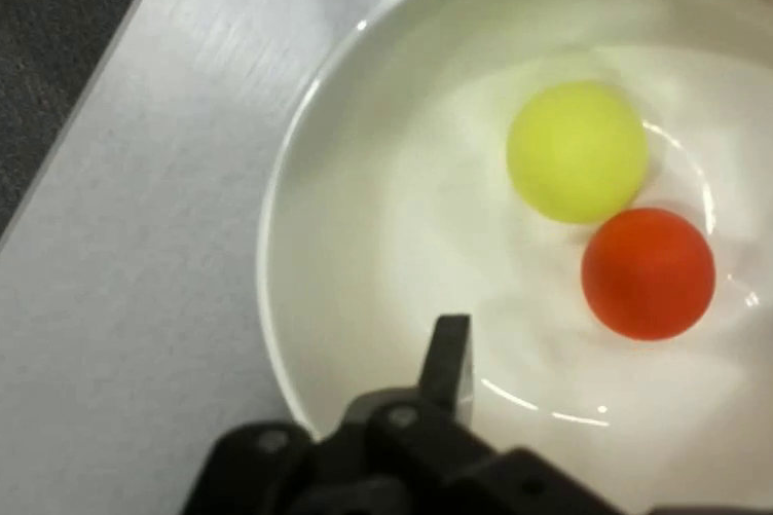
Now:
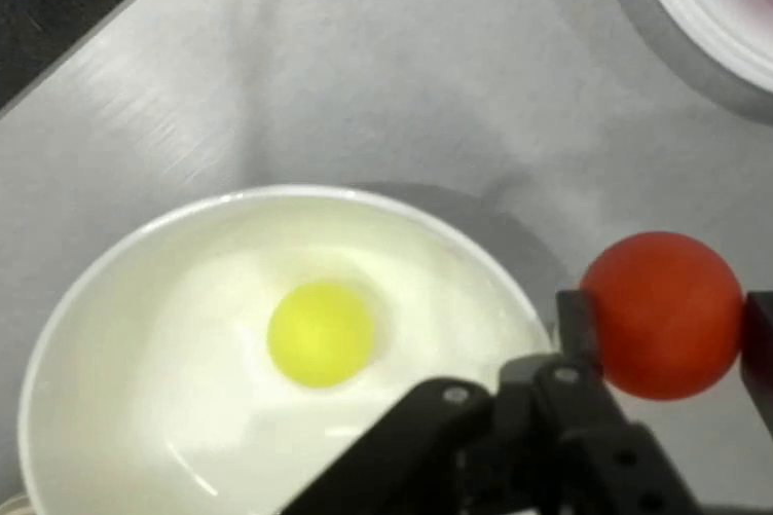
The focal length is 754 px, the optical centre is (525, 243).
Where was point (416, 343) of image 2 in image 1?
[699, 151]
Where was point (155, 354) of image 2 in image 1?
[385, 227]
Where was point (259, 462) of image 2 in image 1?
[533, 342]
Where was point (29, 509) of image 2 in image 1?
hidden
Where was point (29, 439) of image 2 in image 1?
[273, 339]
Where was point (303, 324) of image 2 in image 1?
[561, 140]
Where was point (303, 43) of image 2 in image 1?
out of view
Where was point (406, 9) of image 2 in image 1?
out of view
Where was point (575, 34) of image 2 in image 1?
out of view
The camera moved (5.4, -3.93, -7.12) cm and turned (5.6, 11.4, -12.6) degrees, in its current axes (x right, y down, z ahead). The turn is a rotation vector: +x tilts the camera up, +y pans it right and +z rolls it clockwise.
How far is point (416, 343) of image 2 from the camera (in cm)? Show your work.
Same point in image 1: (699, 151)
Lens distortion: small
Corrected for the turn = (699, 151) rotated by (-5.6, -11.4, 12.6) degrees = (554, 249)
Parallax in x = 554 - 416 = 138 px
Pixels from centre = 554 - 525 = 29 px
Depth = (focal length * move right - pixels from centre * move ahead) / parallax = (754 * 5.4 - 29 * (-7.12)) / 138 = (4071.6 - (-206.48)) / 138 = 4278.08 / 138 = 31.0 cm
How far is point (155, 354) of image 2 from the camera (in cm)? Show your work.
Same point in image 1: (385, 227)
Lens distortion: small
Corrected for the turn = (385, 227) rotated by (-5.6, -11.4, 12.6) degrees = (222, 252)
Parallax in y = 252 - 354 = -102 px
Pixels from centre = 252 - 243 = 9 px
Depth = (focal length * move down - pixels from centre * move ahead) / parallax = (754 * (-3.93) - 9 * (-7.12)) / (-102) = (-2963.22 - (-64.08)) / (-102) = -2899.14 / (-102) = 28.4 cm
